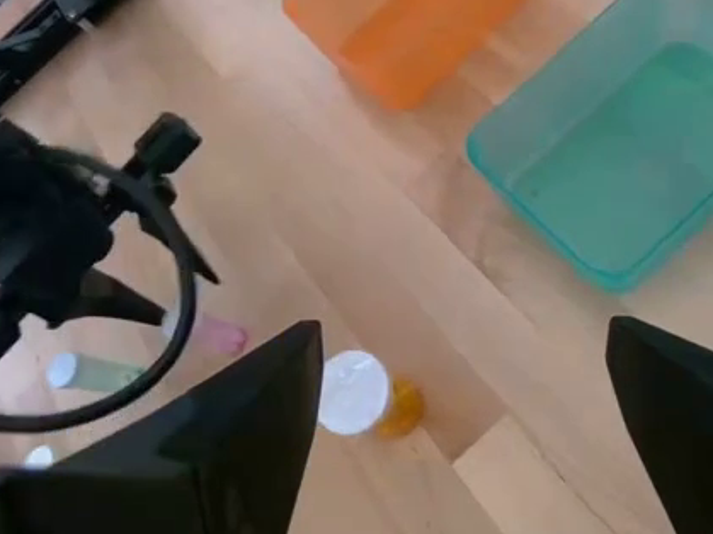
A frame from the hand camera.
- forward reach from fingertips to the small bottle at (373, 402): 5.9 in
- planar end effector move to the small bottle at (373, 402): 1.4 in to the left and 4.9 in down
- required lateral move for the teal bin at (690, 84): right
